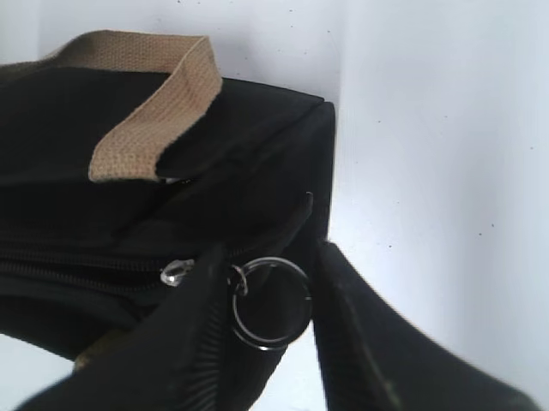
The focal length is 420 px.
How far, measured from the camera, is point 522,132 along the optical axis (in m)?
0.28

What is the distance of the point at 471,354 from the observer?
1.048 feet

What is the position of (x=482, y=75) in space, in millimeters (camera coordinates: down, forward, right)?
(-76, 283, 137)

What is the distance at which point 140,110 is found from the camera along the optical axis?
0.568 ft

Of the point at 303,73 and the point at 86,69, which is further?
the point at 303,73

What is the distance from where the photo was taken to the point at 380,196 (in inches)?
12.22

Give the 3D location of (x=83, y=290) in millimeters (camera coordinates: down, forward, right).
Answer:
(37, 154, -70)

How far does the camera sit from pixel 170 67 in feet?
0.87

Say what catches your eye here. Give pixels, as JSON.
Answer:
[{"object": "zipper", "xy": [258, 295]}]

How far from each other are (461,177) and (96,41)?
25.5 cm

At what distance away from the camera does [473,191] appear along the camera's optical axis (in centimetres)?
29.7

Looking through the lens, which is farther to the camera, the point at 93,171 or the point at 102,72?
the point at 102,72

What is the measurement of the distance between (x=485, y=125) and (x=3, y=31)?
1.244ft

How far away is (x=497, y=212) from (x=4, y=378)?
1.539 ft

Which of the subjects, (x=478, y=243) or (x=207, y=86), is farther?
(x=478, y=243)

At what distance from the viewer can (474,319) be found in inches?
12.36

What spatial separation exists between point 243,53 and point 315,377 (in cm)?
26.4

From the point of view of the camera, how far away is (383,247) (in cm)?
31.7
